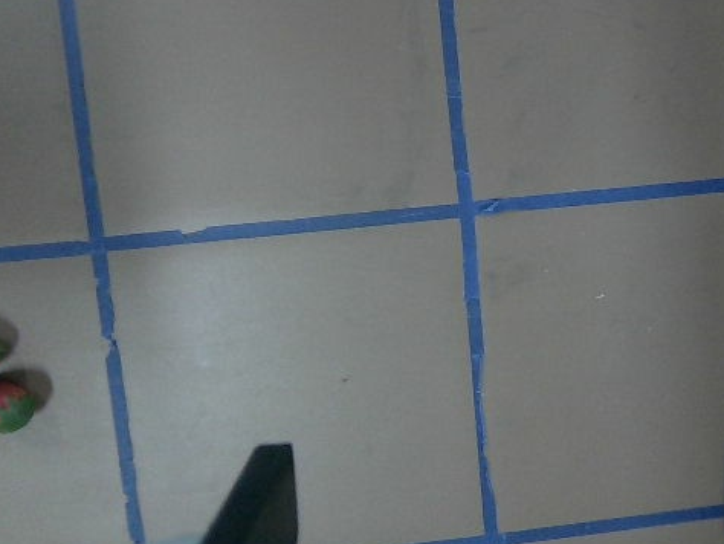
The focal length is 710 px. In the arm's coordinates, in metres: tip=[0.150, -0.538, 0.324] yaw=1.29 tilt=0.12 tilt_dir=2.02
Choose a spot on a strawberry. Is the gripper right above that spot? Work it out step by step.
Strawberry: pixel (8, 405)
Spot straight below the gripper: (435, 273)
Error right in the image ≈ -0.273 m
Error up in the image ≈ -0.071 m
Image right, in the arm's axes = (cos(yaw), sin(yaw)) = (cos(1.29), sin(1.29)) = (0.277, 0.961)
Image up, in the arm's axes = (-sin(yaw), cos(yaw)) = (-0.961, 0.277)
Move = error right × image right + error up × image up = -0.273 × (0.277, 0.961) + (-0.071) × (-0.961, 0.277) = (-0.007, -0.282) m
Goal = tip + move = (0.150, -0.538) + (-0.007, -0.282) = (0.143, -0.820) m
Distance to move = √((-0.007)² + (-0.282)²) = 0.282 m
Lined up (within 0.02 m)? 0.282 ≥ 0.02, so no
